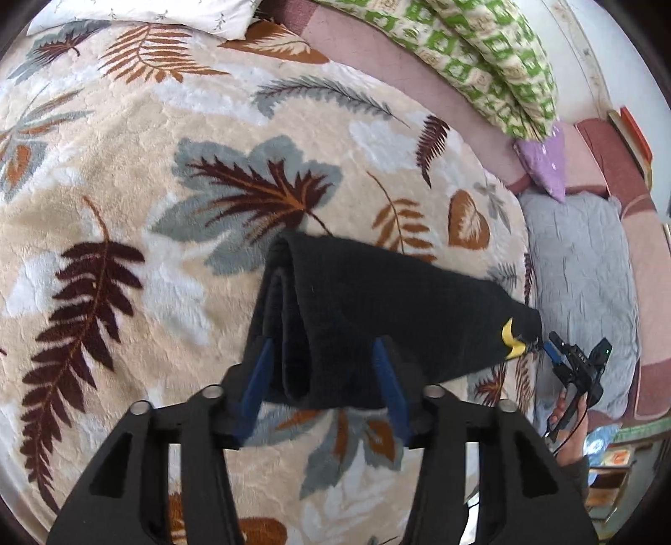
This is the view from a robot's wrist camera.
The camera is separated from point (240, 425) by 2.6 inches.
The depth at the wide bed at (474, 125) is 15.4 inches.
Measured point to point, point (542, 256) and the wide bed at (474, 125) are 13.9 inches apart.
The camera is separated from point (328, 426) by 6.6 inches.
